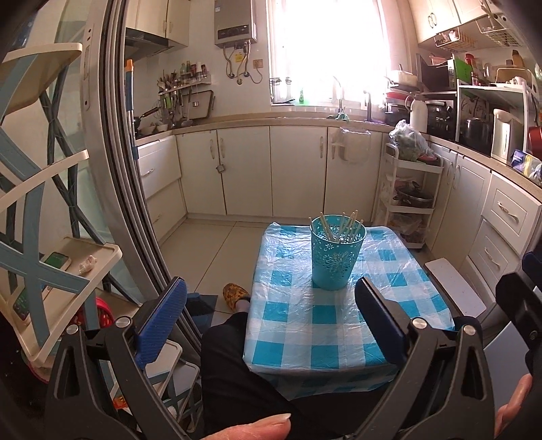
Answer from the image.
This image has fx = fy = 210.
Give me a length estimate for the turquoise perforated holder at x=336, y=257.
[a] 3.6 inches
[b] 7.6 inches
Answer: b
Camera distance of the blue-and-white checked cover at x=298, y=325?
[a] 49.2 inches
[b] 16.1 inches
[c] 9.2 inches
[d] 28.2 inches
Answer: b
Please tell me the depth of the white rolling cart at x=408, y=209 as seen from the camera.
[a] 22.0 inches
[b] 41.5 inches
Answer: b
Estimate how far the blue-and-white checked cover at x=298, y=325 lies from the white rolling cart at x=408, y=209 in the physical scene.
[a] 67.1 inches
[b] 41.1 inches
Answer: b
